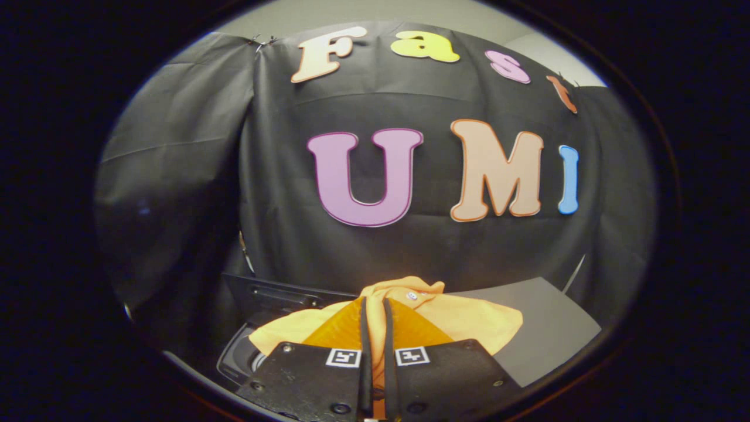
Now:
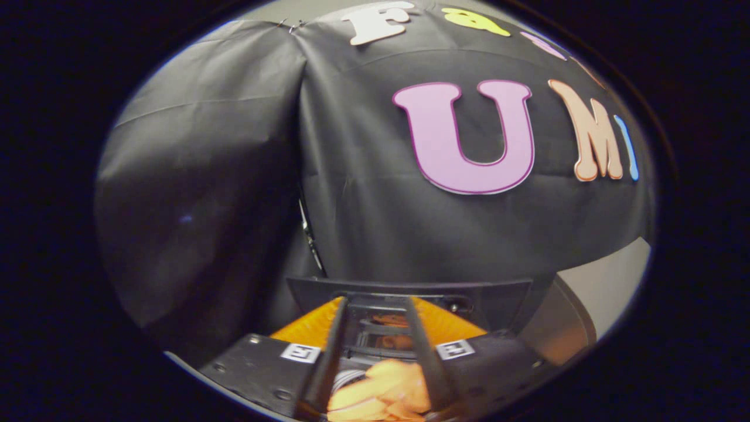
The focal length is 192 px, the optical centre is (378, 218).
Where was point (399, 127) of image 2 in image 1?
[311, 168]
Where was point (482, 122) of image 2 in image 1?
[370, 169]
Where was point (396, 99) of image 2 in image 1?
[309, 146]
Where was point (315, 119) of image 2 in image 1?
[250, 158]
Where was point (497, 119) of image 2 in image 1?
[383, 167]
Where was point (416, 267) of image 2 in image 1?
[319, 277]
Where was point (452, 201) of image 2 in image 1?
[345, 230]
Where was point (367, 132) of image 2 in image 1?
[287, 170]
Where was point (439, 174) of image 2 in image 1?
[334, 209]
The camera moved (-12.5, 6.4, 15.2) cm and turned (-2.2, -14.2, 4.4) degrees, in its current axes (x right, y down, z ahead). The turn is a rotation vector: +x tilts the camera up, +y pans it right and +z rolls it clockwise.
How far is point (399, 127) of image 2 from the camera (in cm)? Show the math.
Same point in image 1: (311, 168)
Lens distortion: too large to triangulate
Depth by eye ~ 38.6 cm
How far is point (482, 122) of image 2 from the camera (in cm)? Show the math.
Same point in image 1: (370, 169)
Lens distortion: too large to triangulate
Depth by eye ~ 31.5 cm
